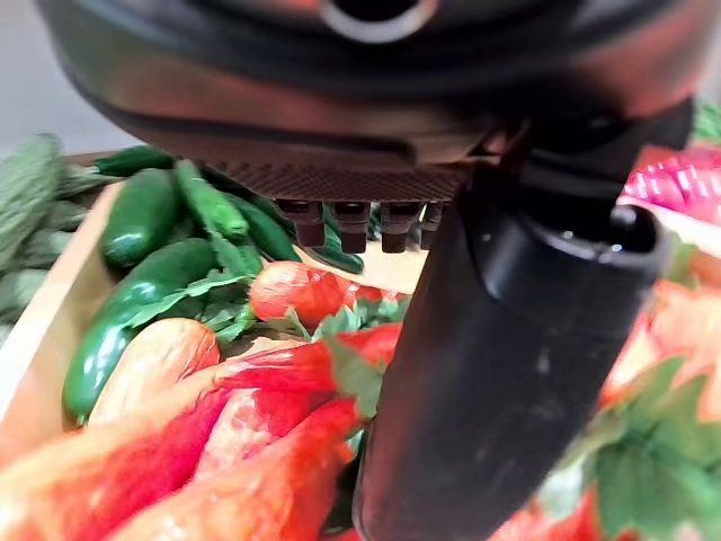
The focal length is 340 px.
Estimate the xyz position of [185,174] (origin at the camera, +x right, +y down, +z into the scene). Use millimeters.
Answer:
(-179, -103, 323)

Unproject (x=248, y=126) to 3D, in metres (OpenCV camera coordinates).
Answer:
(-0.020, -0.024, 0.053)

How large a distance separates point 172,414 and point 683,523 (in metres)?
0.172

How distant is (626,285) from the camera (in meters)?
0.051

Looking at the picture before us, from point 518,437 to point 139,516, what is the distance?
3.66 inches

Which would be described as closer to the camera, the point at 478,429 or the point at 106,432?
the point at 478,429

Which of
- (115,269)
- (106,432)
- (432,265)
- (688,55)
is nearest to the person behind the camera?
(688,55)

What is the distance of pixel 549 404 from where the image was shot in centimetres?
6.0

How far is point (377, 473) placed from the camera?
8.2cm

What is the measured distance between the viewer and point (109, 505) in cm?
8.9

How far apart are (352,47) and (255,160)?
3.0 centimetres

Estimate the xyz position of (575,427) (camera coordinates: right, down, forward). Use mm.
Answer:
(36, 26, 62)

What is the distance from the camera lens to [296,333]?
0.204 meters

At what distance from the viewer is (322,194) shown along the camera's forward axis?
0.257 ft

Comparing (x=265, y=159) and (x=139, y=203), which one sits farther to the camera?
(x=139, y=203)

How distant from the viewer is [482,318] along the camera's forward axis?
5.7cm

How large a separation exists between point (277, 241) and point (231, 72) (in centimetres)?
26.5

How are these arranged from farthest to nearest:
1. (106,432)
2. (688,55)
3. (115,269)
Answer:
1. (115,269)
2. (106,432)
3. (688,55)

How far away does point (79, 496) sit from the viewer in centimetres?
8.5

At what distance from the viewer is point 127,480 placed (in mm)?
94

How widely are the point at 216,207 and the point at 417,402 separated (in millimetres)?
265

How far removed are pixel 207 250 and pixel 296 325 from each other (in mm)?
109

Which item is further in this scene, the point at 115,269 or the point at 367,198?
the point at 115,269
